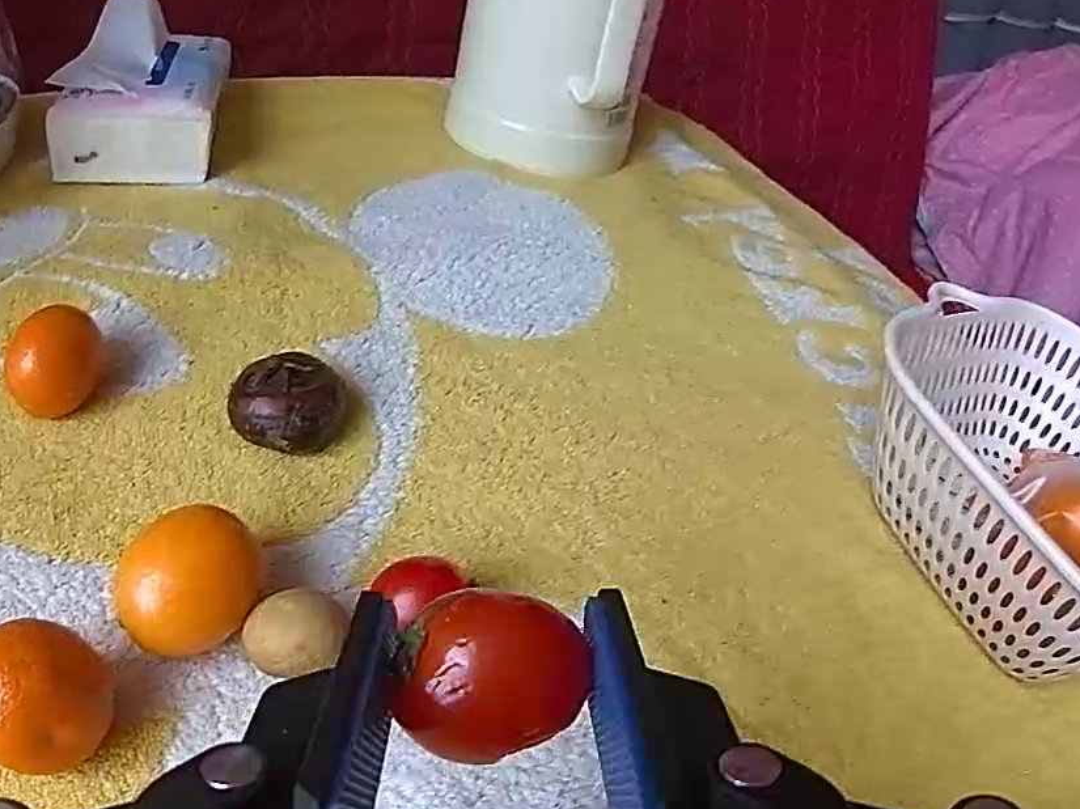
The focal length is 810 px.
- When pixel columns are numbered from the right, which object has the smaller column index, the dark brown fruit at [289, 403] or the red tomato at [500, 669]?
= the red tomato
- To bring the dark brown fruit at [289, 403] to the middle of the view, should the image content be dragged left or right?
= right
